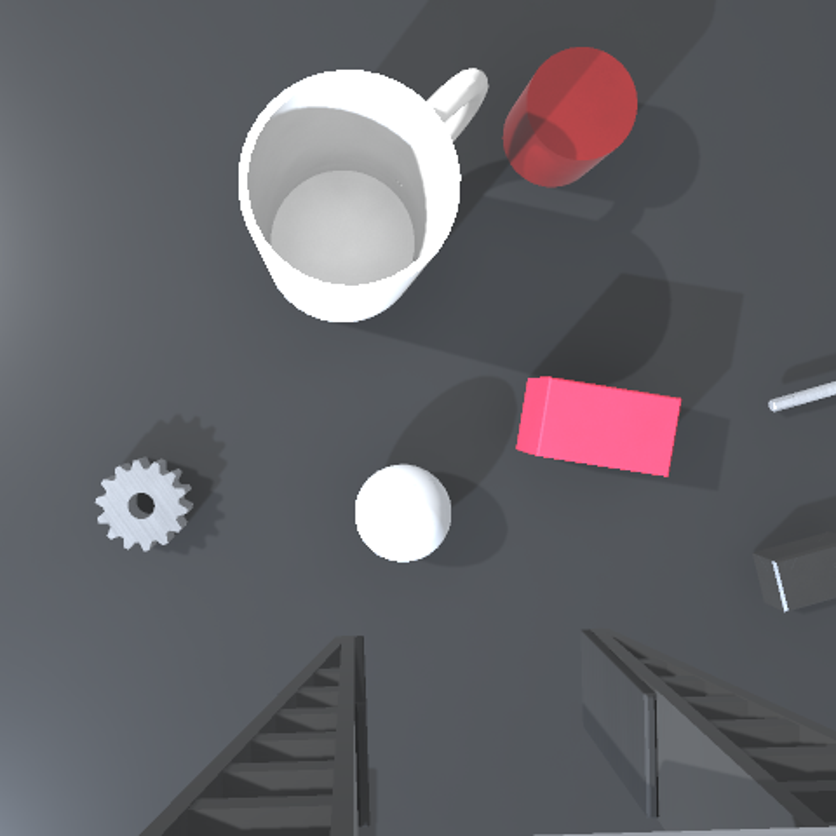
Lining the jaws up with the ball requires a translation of 0.1 centimeters left and 0.4 centimeters up.
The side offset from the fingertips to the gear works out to 12.2 centimeters left.
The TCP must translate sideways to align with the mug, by 2.2 centimeters left.
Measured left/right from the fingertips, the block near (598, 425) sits 8.2 centimeters right.
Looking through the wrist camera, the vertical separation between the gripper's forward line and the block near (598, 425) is 4.0 centimeters up.
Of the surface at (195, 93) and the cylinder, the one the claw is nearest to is the cylinder.
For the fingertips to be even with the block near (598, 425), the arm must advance 19.8 centimeters.
